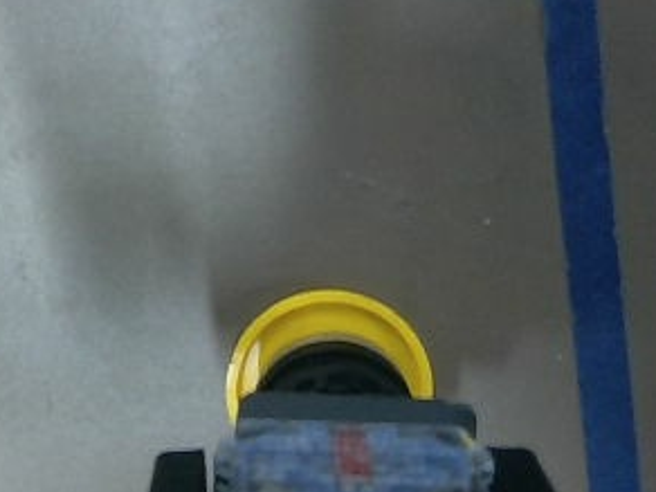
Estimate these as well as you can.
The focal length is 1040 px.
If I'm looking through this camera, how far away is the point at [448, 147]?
Estimated at 19.6 centimetres.
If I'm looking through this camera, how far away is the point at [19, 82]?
Estimated at 19.0 centimetres.
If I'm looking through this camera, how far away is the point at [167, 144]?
Estimated at 19.4 centimetres.
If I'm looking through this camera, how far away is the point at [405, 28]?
Estimated at 19.0 centimetres.
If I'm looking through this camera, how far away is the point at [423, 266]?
Estimated at 20.1 centimetres.
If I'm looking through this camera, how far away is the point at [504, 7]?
Estimated at 19.0 centimetres.
